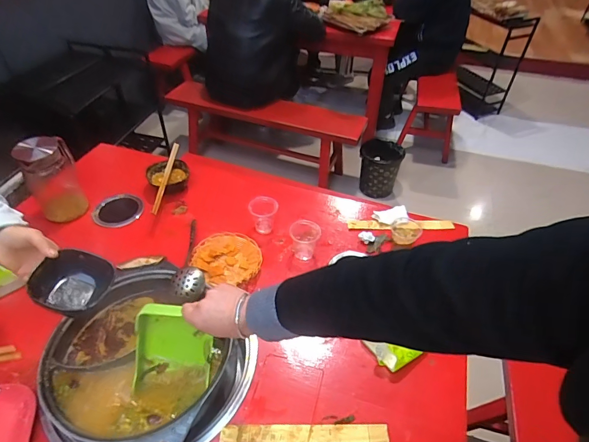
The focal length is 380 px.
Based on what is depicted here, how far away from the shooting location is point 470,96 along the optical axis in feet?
8.218

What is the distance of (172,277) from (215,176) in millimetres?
411

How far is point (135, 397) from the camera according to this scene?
605 millimetres

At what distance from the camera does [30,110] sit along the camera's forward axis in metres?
1.415

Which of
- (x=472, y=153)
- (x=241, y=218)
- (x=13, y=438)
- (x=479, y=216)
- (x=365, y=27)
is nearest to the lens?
(x=13, y=438)

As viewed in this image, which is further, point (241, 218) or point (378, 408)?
point (241, 218)

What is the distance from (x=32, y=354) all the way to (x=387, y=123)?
220.3 centimetres

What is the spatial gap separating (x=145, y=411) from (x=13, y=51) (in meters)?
1.795

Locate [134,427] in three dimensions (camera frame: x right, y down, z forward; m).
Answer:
(-0.239, 0.308, 0.571)

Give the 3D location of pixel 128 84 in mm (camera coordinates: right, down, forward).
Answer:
(-888, -729, 2042)

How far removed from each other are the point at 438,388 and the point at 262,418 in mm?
296

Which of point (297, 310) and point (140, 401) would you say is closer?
point (297, 310)

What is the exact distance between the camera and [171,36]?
236.6cm

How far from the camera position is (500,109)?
2.524m

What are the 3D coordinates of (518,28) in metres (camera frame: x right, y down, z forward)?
(1.269, -1.092, 2.168)

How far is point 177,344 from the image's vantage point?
0.627m

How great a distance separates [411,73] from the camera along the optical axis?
7.605ft

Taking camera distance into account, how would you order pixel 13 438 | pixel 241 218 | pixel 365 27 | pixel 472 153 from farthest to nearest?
pixel 472 153 → pixel 365 27 → pixel 241 218 → pixel 13 438

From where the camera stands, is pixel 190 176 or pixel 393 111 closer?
pixel 190 176

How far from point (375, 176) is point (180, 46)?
4.959ft

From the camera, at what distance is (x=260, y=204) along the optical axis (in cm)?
87.7

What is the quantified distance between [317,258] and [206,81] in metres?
1.529

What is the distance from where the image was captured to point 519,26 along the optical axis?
2150mm
